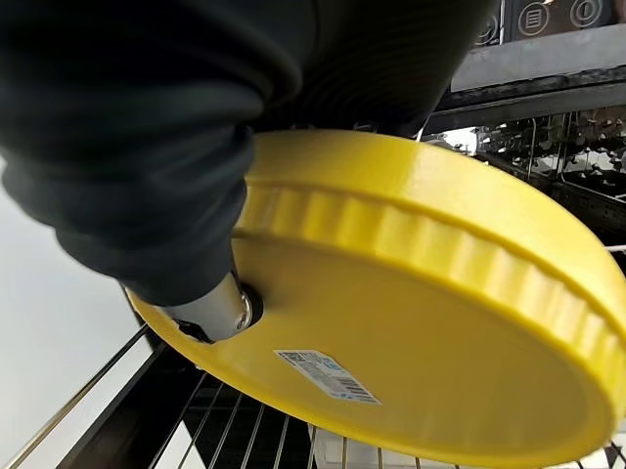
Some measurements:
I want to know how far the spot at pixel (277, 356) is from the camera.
17.3 centimetres.
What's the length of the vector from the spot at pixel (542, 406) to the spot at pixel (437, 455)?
10.3 centimetres.
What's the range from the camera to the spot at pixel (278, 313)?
13.3 centimetres.
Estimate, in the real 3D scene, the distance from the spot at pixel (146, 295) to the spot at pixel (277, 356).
11.9 centimetres.
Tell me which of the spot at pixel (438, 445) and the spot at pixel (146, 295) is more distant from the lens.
The spot at pixel (438, 445).
